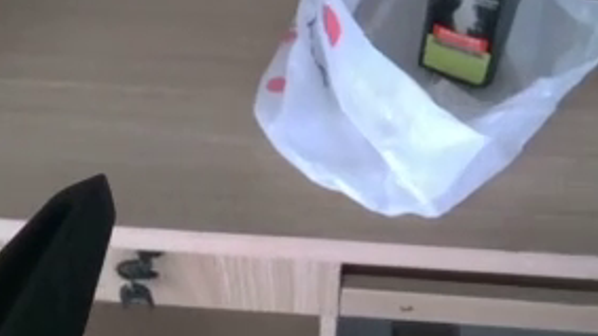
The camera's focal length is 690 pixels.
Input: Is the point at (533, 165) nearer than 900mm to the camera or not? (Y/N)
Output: Y.
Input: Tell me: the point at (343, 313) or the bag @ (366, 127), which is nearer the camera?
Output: bag @ (366, 127)
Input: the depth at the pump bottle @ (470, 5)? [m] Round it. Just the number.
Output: 0.50
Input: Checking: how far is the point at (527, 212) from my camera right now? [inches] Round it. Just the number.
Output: 19
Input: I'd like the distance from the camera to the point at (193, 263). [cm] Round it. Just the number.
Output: 53
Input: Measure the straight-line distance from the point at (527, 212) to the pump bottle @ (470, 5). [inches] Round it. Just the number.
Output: 6
